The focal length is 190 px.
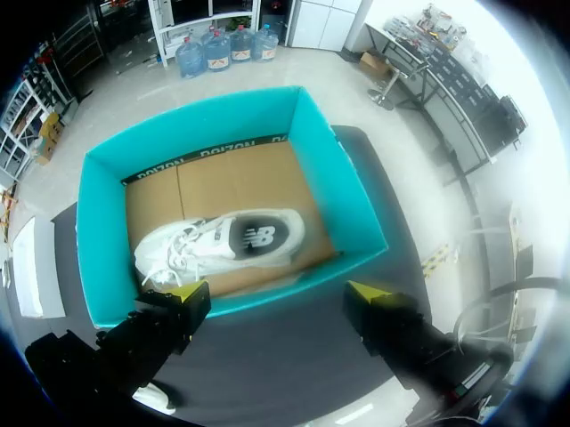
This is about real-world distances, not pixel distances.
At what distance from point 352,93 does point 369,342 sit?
226.0 cm

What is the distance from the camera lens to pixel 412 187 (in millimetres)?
1415

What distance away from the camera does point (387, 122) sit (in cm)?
161.2

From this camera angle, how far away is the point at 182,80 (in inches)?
56.81

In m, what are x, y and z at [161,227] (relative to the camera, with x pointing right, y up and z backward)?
(-0.198, -0.020, -0.272)

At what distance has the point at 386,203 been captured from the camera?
400 mm

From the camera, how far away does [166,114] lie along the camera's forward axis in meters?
0.220

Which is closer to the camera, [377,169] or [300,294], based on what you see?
[300,294]

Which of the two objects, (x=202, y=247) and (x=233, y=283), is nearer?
(x=202, y=247)

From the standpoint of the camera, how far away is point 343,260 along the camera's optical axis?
0.258 meters

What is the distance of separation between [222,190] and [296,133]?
0.184 m

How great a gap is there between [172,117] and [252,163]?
0.616ft

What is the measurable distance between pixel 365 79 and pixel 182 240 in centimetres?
274.0

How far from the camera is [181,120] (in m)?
0.247

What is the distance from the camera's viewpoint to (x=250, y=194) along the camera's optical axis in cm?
35.8

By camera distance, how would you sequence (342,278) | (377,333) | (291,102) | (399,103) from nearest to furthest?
(377,333)
(291,102)
(342,278)
(399,103)

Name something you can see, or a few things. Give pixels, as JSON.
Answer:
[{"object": "teal shoebox", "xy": [102, 240]}]

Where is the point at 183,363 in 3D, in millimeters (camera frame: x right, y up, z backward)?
(-190, -295, -250)
